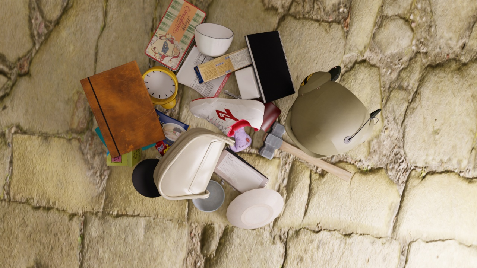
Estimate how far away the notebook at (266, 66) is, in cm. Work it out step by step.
Opposite edges: (260, 32), (279, 99)
Real size across the line of sight ≈ 21.3 cm
Apparent size = √((279 − 260)² + (99 − 32)²) = 70 px
Focal length ≈ 340 px
Depth = focal length × real size / apparent size = 340 × 21.3 / 70 = 103.5 cm
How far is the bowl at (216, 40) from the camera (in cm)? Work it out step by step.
Opposite edges: (194, 37), (233, 37)
Real size across the line of sight ≈ 11.6 cm
Apparent size = 233 − 194 = 39 px
Depth = focal length × real size / apparent size = 340 × 11.6 / 39 = 101.1 cm
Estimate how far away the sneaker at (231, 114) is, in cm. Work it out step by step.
Opposite edges: (189, 107), (264, 113)
Real size across the line of sight ≈ 22.8 cm
Apparent size = √((264 − 189)² + (113 − 107)²) = 75 px
Depth = focal length × real size / apparent size = 340 × 22.8 / 75 = 103.4 cm
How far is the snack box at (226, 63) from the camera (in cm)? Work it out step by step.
Opposite edges: (196, 75), (250, 55)
Real size across the line of sight ≈ 17.6 cm
Apparent size = √((250 − 196)² + (75 − 55)²) = 58 px
Depth = focal length × real size / apparent size = 340 × 17.6 / 58 = 103.2 cm
